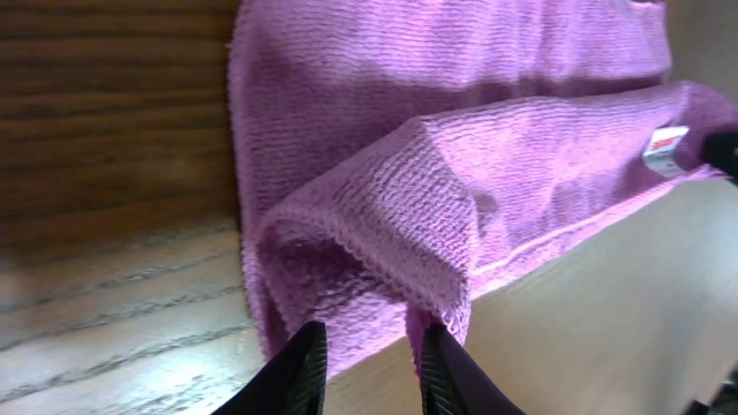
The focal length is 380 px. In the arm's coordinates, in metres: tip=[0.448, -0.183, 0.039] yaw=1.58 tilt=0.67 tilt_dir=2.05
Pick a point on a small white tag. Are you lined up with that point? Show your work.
Small white tag: pixel (667, 136)
Where the gripper would land if lowered vertically: (338, 317)
Offset right in the image ≈ 0.227 m
Offset up in the image ≈ 0.055 m
Image right, in the arm's axes = (cos(yaw), sin(yaw)) = (cos(1.58), sin(1.58)) = (-0.009, 1.000)
Image up, in the arm's axes = (-sin(yaw), cos(yaw)) = (-1.000, -0.009)
Move = offset right * image right + offset up * image up = 0.227 * (-0.009, 1.000) + 0.055 * (-1.000, -0.009) = (-0.057, 0.227) m
Target = tip + move = (0.448, -0.183) + (-0.057, 0.227) = (0.391, 0.044) m
Length of the move = sqrt((-0.057)^2 + 0.227^2) = 0.234 m
Lined up (within 0.02 m)? 0.234 >= 0.02, so no
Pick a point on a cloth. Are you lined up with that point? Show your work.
Cloth: pixel (446, 120)
Where the gripper would land if lowered vertically: (338, 317)
Offset right in the image ≈ 0.052 m
Offset up in the image ≈ 0.058 m
Image right, in the arm's axes = (cos(yaw), sin(yaw)) = (cos(1.58), sin(1.58)) = (-0.009, 1.000)
Image up, in the arm's axes = (-sin(yaw), cos(yaw)) = (-1.000, -0.009)
Move = offset right * image right + offset up * image up = 0.052 * (-0.009, 1.000) + 0.058 * (-1.000, -0.009) = (-0.058, 0.051) m
Target = tip + move = (0.448, -0.183) + (-0.058, 0.051) = (0.390, -0.132) m
Length of the move = sqrt((-0.058)^2 + 0.051^2) = 0.077 m
Lined up (within 0.02 m)? 0.077 >= 0.02, so no
